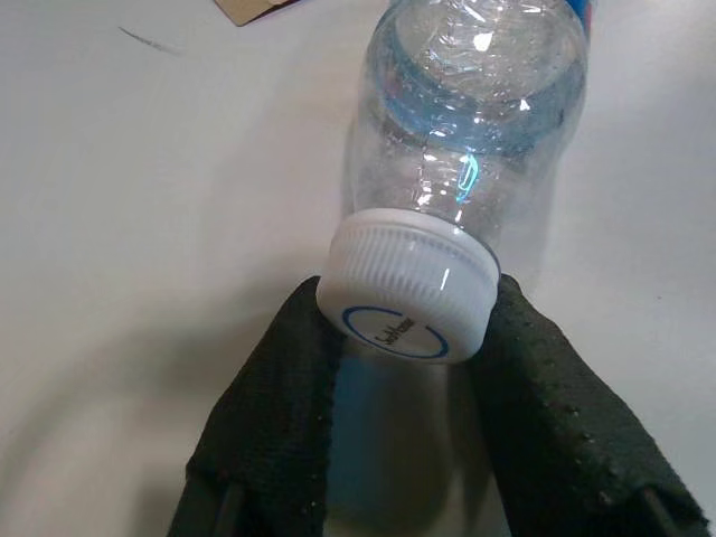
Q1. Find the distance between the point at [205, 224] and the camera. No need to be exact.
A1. The point at [205, 224] is at a depth of 13 cm.

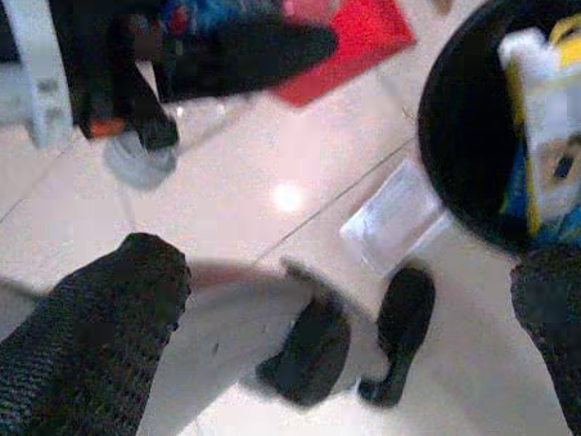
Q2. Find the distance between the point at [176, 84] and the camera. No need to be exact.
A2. The point at [176, 84] is at a depth of 20 cm.

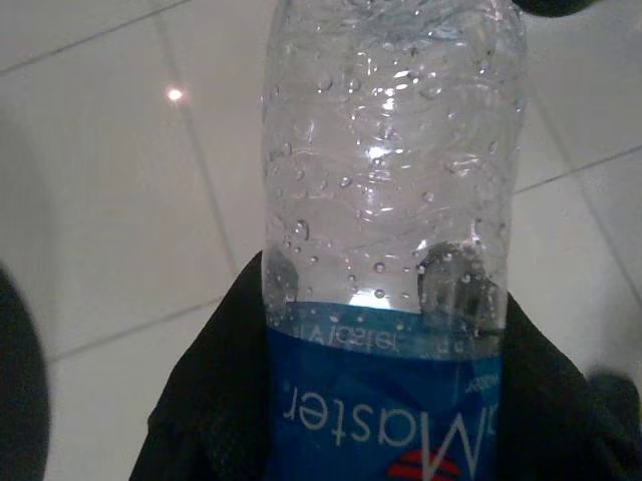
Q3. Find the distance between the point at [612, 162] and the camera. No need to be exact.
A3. The point at [612, 162] is at a depth of 63 cm.

